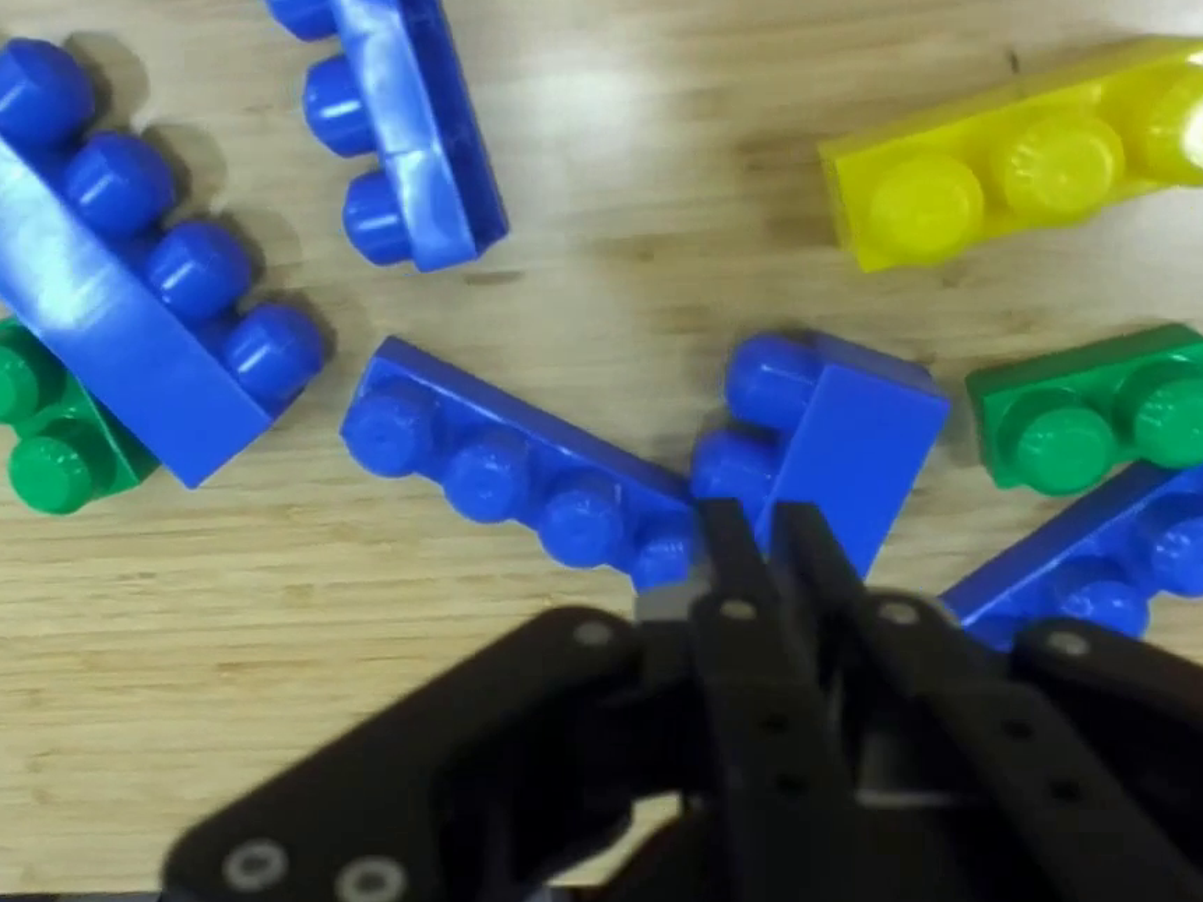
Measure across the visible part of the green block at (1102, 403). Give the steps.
Actual span ≈ 3.6 cm
Endpoints: (1088, 345), (1117, 464)
Span in pixels = √((1117 − 1088)² + (464 − 345)²) = 122 px
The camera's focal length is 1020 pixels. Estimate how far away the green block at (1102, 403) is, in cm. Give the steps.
Distance = focal length × actual span ÷ span in pixels = 1020 × 3.6 ÷ 122 = 30.1 cm
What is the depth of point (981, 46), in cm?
27.9
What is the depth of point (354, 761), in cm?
9.6
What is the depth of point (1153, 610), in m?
0.339
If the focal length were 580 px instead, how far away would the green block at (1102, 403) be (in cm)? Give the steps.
Distance = focal length × actual span ÷ span in pixels = 580 × 3.6 ÷ 122 = 17.1 cm
